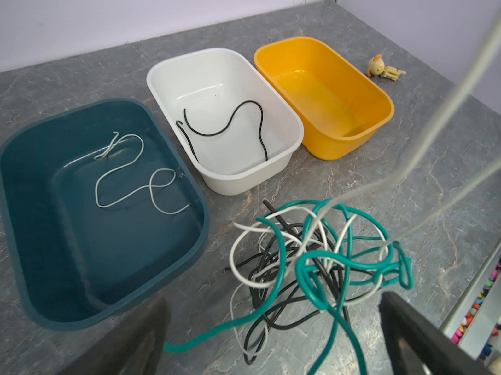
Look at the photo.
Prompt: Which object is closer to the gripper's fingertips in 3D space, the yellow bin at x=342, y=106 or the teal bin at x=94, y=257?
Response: The teal bin.

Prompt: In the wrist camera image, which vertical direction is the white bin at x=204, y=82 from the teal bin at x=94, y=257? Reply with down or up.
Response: Up.

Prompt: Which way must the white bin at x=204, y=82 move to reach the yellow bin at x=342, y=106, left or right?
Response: Right.

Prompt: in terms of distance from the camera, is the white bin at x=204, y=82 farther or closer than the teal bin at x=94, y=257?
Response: Farther.

